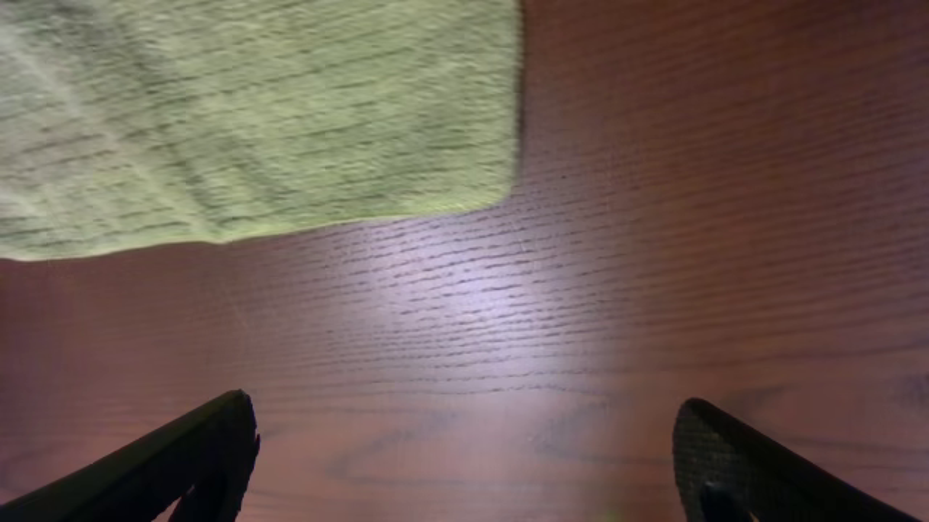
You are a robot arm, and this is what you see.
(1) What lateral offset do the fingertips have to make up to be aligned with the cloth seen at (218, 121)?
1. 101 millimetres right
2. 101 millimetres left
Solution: 2
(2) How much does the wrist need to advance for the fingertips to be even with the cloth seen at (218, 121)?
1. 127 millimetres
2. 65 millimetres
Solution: 1
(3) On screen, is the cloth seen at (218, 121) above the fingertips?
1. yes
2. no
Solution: 1
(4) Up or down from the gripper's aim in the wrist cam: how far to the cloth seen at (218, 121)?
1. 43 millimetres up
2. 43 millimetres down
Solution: 1
